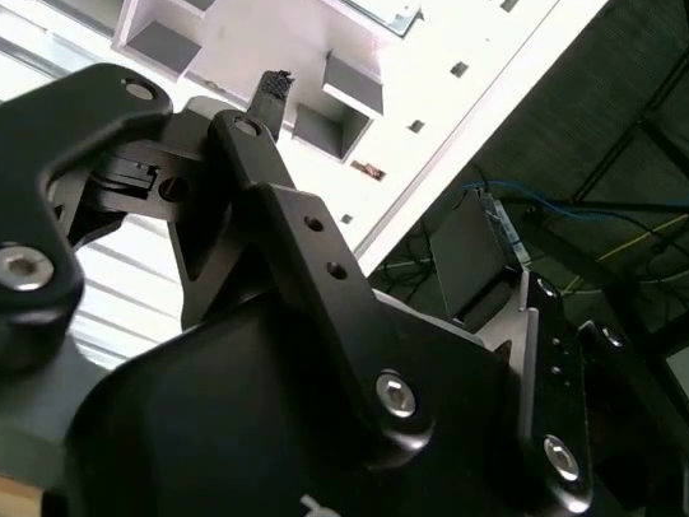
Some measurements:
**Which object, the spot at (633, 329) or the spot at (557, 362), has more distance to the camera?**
Between the spot at (557, 362) and the spot at (633, 329), the one that lies farther from the camera is the spot at (633, 329).

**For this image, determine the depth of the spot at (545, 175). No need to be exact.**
The scene depth at the spot at (545, 175) is 1.2 metres.

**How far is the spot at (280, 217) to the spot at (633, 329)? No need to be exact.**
The actual distance between the spot at (280, 217) and the spot at (633, 329) is close to 1.4 metres.

